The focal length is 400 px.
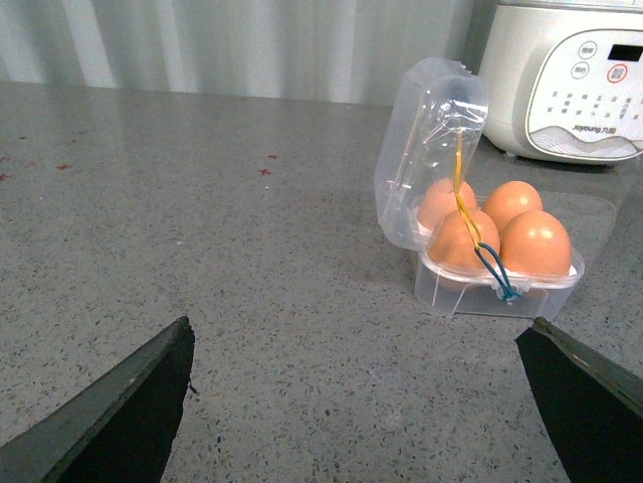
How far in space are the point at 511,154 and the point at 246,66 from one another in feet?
1.57

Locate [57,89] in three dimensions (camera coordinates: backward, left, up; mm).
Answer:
(-723, 479, 288)

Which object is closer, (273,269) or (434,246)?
(434,246)

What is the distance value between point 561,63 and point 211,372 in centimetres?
46.1

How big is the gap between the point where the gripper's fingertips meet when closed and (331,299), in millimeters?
163

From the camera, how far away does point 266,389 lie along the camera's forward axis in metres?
0.20

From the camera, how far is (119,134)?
52.7 centimetres

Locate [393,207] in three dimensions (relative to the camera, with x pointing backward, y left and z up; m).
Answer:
(-0.245, -0.044, 0.024)

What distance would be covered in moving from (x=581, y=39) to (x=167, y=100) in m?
0.61

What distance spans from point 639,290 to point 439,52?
54.2 cm

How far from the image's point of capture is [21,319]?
235 mm

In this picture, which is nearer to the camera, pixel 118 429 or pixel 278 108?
pixel 118 429

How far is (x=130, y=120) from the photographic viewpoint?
58.5cm

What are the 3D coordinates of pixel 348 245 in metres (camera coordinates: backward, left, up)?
(-0.322, -0.022, 0.002)

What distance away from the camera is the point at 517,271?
0.798 feet

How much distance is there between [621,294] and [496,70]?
33.3 cm

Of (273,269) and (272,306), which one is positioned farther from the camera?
(273,269)

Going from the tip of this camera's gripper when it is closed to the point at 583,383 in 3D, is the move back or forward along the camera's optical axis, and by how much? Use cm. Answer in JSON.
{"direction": "back", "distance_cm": 2.2}

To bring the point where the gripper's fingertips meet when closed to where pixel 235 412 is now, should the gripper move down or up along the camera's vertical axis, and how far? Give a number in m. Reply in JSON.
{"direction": "down", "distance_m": 0.057}

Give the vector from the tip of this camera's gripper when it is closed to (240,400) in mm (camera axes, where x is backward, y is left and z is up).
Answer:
(-95, 48, -54)

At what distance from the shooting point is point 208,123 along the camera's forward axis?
59.2 cm

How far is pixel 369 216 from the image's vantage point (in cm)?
36.4

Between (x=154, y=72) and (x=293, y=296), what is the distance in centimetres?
65.6

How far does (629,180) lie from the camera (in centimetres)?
48.6

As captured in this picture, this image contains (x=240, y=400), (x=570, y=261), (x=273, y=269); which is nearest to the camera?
(x=240, y=400)

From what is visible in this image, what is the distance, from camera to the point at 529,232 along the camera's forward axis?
0.791 feet

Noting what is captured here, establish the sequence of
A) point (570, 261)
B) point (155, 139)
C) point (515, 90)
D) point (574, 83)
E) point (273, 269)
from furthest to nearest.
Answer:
point (155, 139) → point (515, 90) → point (574, 83) → point (273, 269) → point (570, 261)
